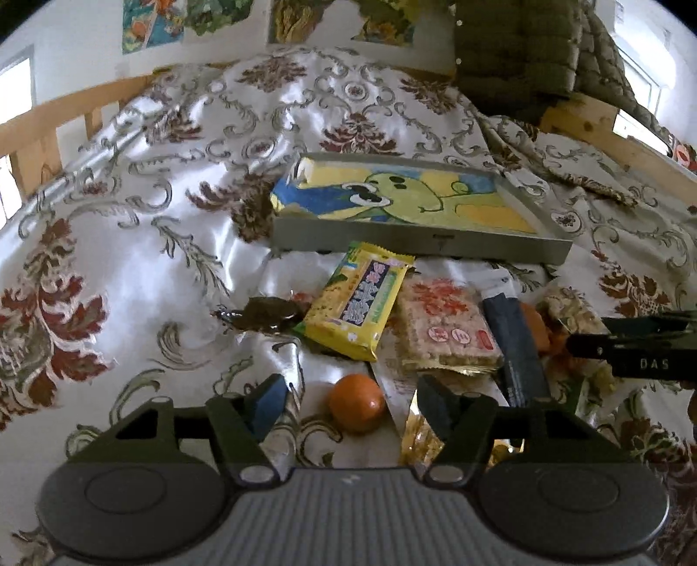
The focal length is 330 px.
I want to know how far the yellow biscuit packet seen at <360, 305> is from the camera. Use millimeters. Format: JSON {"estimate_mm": 232}
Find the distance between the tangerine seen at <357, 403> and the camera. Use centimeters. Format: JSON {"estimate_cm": 17}
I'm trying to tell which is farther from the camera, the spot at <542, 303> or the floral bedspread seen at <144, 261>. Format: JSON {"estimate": "spot at <542, 303>"}
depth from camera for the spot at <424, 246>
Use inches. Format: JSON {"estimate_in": 12}
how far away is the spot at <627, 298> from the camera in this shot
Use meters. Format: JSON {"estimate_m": 0.31}
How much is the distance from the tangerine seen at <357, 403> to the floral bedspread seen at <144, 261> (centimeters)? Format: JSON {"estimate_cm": 19}
